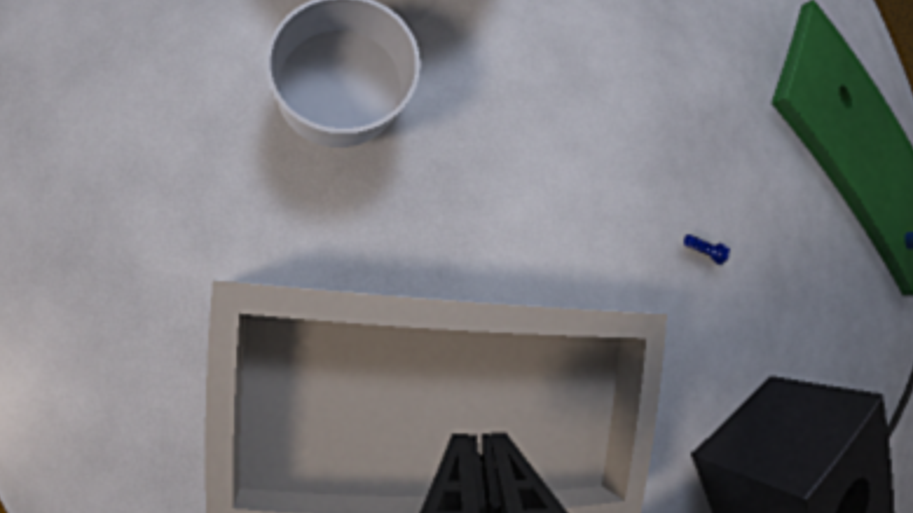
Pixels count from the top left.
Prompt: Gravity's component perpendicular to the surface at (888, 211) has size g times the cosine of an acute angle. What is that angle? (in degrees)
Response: 0 deg

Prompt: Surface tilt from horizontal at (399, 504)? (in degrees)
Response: 86 deg

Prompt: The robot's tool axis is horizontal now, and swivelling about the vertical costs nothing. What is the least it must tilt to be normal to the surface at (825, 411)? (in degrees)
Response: 0 deg

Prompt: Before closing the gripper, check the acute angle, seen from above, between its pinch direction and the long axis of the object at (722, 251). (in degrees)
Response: 16 deg

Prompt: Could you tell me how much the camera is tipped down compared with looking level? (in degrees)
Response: 74 deg

